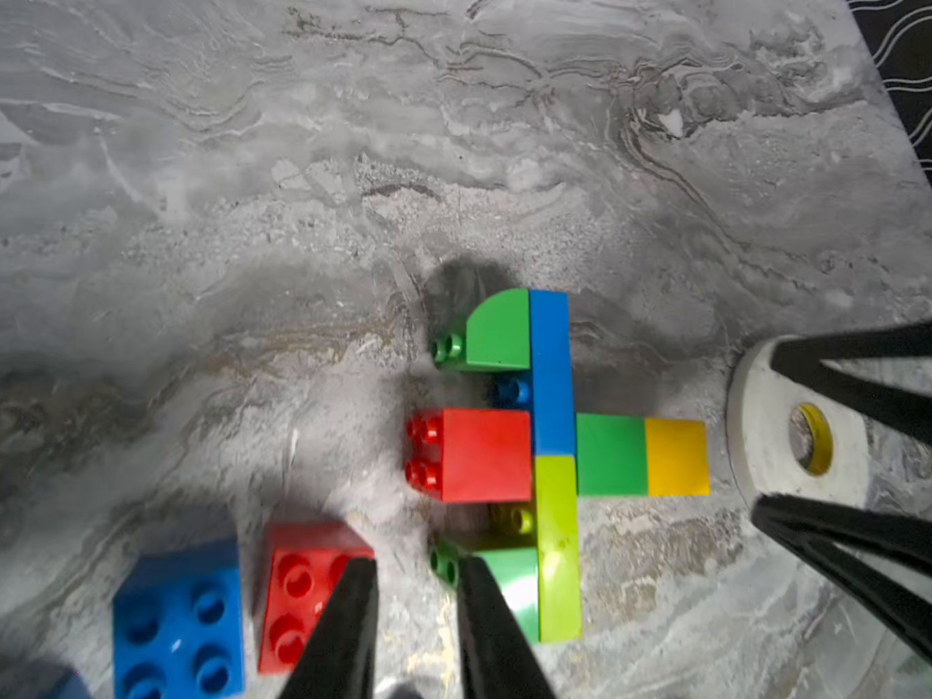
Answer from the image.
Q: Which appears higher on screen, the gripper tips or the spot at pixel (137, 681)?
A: In the shot, the gripper tips appear higher than the spot at pixel (137, 681).
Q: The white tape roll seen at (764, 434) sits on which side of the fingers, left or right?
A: Confirmed: right.
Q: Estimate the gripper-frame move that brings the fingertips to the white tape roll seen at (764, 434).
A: Move the gripper 19.9 centimeters to the right, 8.6 centimeters down and 15.0 centimeters forward.
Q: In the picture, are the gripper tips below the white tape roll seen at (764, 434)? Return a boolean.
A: True.
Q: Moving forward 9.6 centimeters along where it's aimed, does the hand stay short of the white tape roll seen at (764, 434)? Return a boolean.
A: true
